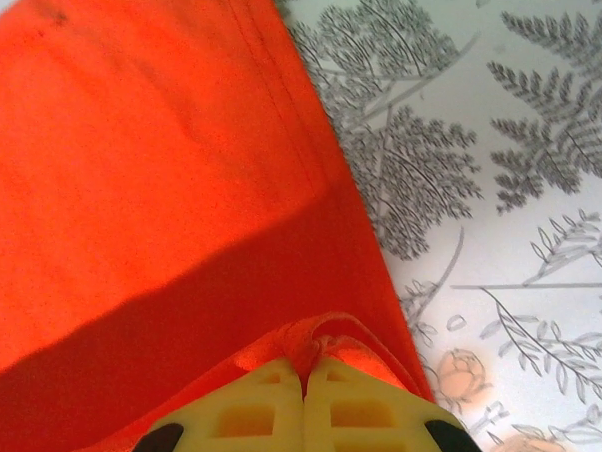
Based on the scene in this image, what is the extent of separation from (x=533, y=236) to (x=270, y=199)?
0.321ft

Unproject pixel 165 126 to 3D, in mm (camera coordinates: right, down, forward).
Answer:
(-59, -43, 170)

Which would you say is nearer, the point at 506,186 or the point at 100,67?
the point at 506,186

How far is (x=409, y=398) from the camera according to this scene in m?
0.070

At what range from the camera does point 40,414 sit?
0.598ft

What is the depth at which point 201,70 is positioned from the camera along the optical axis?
16.5 cm

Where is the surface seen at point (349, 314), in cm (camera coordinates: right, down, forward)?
(1.8, 3.3, 14.6)

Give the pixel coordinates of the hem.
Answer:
(319,345)

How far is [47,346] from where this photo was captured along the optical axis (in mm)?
184

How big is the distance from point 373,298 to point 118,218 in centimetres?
11.9

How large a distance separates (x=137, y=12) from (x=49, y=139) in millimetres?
75

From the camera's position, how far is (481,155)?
143 mm

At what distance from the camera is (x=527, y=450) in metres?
0.137

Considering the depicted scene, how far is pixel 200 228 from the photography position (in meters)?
0.165

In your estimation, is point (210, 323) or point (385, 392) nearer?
point (385, 392)

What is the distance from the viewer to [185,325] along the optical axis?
6.50 inches

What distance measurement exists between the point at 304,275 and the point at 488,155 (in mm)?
81

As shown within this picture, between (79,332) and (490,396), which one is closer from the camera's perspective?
(490,396)
